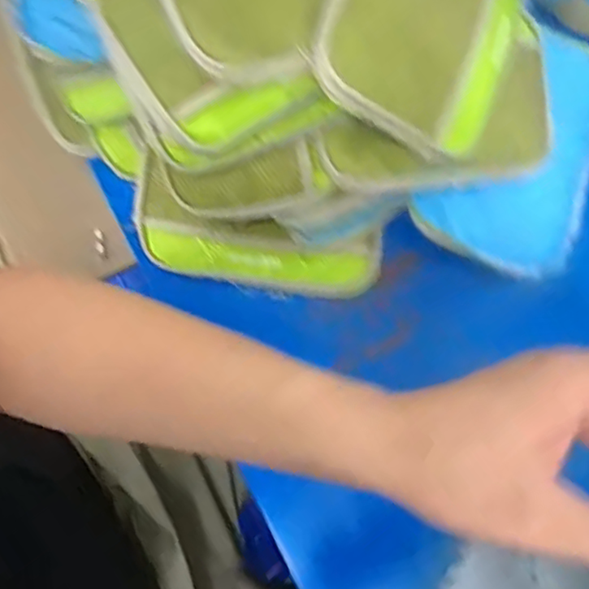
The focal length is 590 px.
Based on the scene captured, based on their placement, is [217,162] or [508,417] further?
[217,162]

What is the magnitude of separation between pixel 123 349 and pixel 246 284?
0.178 m

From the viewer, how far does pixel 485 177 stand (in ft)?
1.399

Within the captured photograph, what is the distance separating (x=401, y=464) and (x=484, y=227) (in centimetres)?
25.5

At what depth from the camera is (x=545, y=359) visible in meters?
0.240

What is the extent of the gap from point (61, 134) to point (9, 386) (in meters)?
0.258

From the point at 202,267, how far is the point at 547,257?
26.9 centimetres

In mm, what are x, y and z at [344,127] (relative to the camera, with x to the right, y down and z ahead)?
(34, -113, 394)

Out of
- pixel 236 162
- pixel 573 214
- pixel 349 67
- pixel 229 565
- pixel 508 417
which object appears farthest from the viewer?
pixel 229 565

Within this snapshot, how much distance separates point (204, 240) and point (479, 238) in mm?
211

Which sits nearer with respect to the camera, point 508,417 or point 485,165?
point 508,417

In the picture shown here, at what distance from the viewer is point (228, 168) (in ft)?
1.339

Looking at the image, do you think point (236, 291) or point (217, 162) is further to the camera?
point (236, 291)

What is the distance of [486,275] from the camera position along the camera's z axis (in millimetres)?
446

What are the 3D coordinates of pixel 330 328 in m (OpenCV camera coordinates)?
(0.029, 0.026, 0.456)

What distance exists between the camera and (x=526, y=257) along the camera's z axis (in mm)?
440

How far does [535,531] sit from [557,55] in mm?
389

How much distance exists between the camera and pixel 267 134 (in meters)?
0.391

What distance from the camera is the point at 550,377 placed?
23.3 cm

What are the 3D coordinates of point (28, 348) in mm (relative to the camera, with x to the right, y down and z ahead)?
(-127, 26, 299)

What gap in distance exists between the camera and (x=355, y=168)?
41.1 cm

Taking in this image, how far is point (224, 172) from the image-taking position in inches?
16.27

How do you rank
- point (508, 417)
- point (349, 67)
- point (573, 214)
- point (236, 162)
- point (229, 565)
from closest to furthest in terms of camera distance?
point (508, 417)
point (349, 67)
point (236, 162)
point (573, 214)
point (229, 565)
